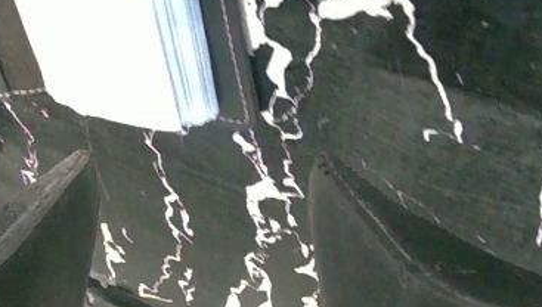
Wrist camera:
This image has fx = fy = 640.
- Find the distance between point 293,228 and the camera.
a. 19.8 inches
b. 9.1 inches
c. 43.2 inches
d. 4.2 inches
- b
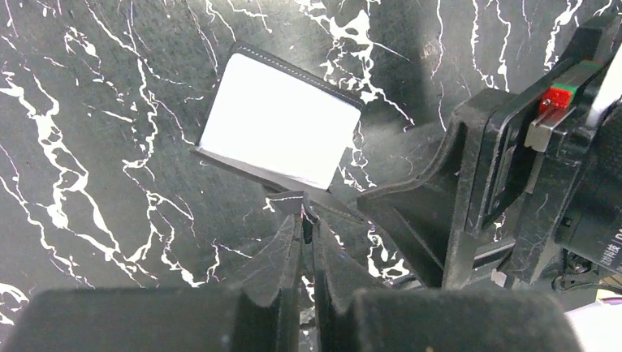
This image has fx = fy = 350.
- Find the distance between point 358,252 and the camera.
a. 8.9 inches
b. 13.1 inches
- b
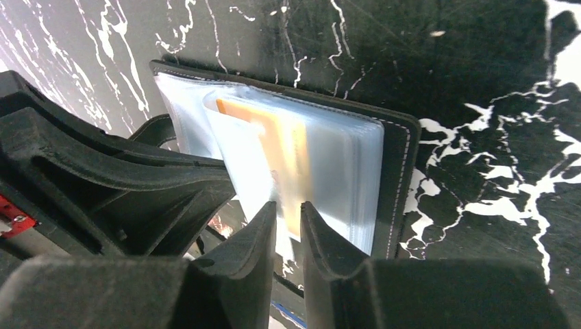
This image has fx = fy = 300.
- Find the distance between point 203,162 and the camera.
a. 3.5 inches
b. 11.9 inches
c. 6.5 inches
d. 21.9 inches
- c
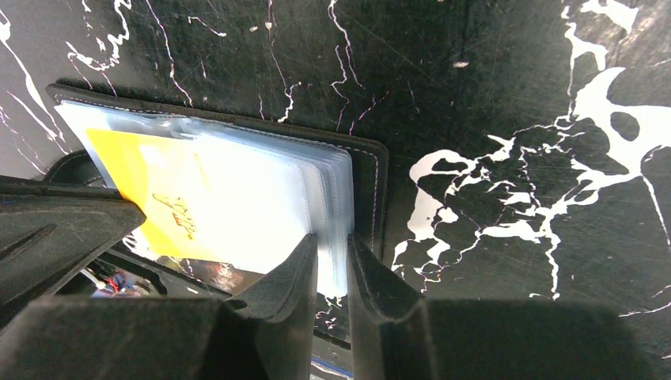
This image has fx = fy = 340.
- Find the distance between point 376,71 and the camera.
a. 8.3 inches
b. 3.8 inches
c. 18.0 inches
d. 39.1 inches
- b
